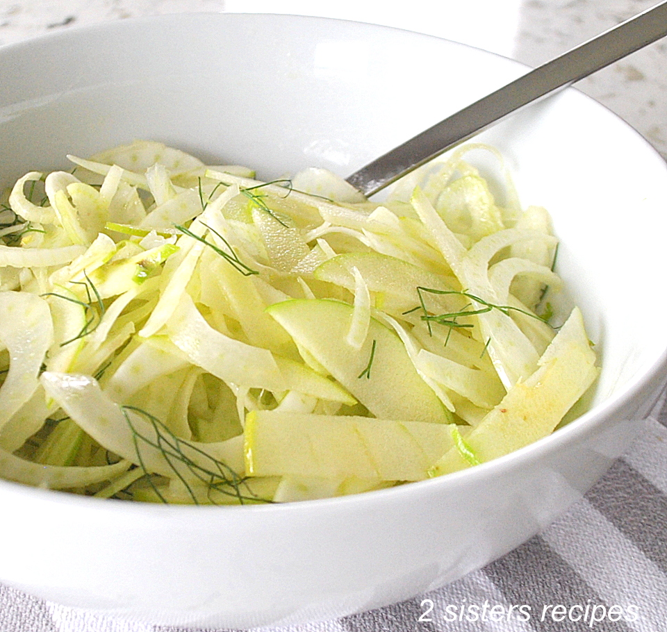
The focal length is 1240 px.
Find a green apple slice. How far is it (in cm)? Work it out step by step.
Position in the image: (342, 446)
Edges: (244, 444), (448, 448)
Size in pixels = sqrt((448 - 244)^2 + (448 - 444)^2) = 204 px
Real size ≈ 5.8 cm
Distance from the camera = focal length * real size / size in pixels = 1240 * 5.8 / 204 = 35.3 cm
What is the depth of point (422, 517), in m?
0.302
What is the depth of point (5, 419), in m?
0.368
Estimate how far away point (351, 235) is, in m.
0.441
